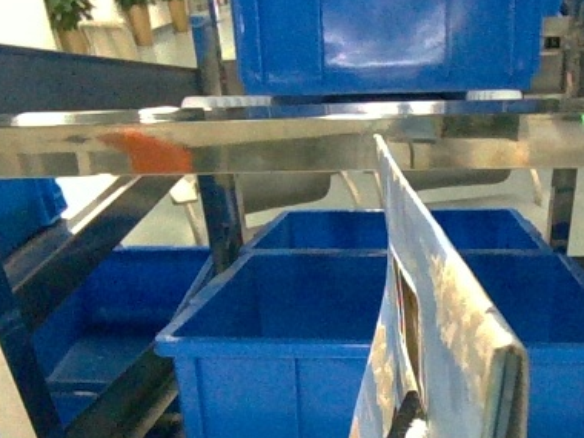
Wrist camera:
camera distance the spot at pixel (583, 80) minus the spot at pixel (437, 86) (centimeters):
34.1
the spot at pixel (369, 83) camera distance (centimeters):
68.7
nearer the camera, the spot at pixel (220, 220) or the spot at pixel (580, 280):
spot at pixel (580, 280)
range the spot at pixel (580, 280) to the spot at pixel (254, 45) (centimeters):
46.8
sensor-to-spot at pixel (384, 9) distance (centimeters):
66.1
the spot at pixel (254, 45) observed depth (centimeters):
69.9
